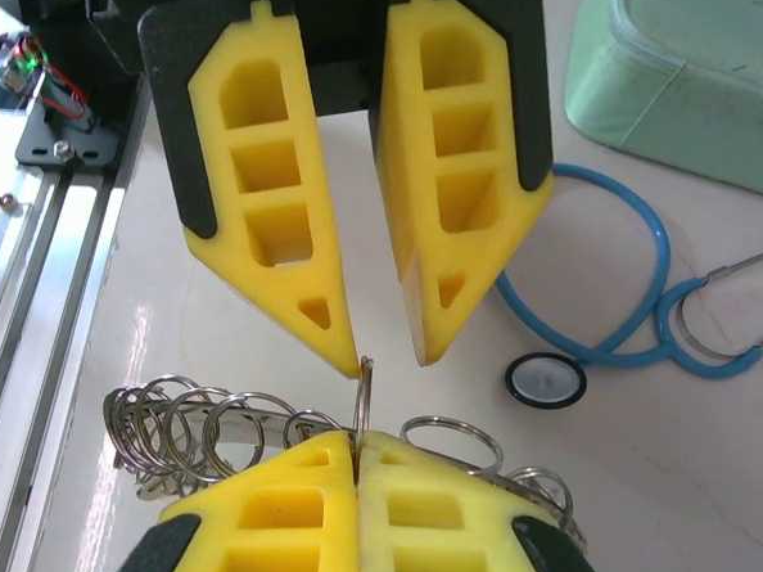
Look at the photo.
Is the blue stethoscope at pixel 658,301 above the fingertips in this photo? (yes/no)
yes
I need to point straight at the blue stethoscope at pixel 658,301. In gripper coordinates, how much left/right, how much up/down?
right: 21.0 centimeters, then down: 9.7 centimeters
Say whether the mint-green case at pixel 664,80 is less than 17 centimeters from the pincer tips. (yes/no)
no
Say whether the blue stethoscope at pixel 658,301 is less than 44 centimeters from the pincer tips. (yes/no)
yes
